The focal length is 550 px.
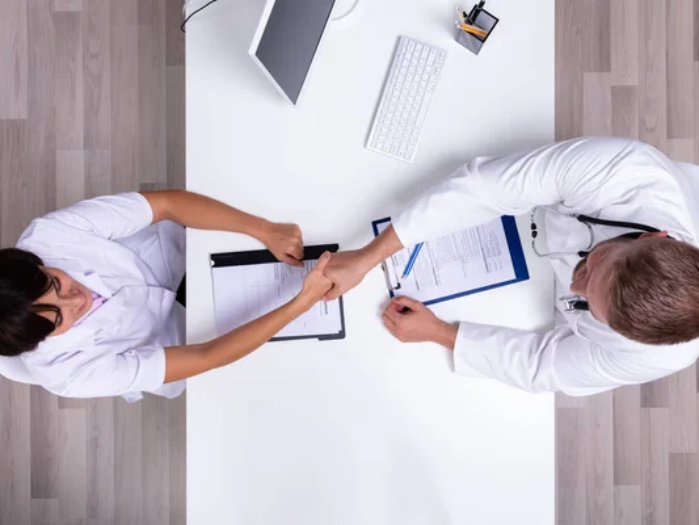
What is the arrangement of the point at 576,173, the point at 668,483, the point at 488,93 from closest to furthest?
1. the point at 576,173
2. the point at 488,93
3. the point at 668,483

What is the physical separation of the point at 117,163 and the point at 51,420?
41.7 inches

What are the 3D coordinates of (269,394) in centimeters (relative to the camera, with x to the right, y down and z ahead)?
(-21, 34, 143)

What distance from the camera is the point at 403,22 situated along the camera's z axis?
1.43 m

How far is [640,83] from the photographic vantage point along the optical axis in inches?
86.3

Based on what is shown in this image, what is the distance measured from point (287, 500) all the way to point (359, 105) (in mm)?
1049

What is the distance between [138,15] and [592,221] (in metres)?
1.95

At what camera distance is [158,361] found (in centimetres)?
135

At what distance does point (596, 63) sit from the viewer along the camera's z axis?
2.19 meters

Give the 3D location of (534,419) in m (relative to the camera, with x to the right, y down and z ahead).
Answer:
(0.48, 0.41, 1.42)

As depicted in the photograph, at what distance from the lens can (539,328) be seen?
56.7 inches

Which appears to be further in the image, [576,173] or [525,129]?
[525,129]

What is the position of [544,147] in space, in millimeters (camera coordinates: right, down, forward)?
(460, -270, 1290)

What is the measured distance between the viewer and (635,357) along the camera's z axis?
1.19 meters

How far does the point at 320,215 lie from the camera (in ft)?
4.75

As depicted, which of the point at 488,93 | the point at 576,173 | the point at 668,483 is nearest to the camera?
the point at 576,173

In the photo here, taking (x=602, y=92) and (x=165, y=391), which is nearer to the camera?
(x=165, y=391)

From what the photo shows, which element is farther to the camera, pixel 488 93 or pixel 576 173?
pixel 488 93

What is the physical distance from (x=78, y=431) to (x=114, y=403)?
0.18 meters

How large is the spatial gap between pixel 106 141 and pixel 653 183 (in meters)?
1.98

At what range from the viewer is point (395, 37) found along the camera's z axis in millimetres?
1433

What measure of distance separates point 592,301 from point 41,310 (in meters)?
1.18

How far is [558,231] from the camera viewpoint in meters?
1.38
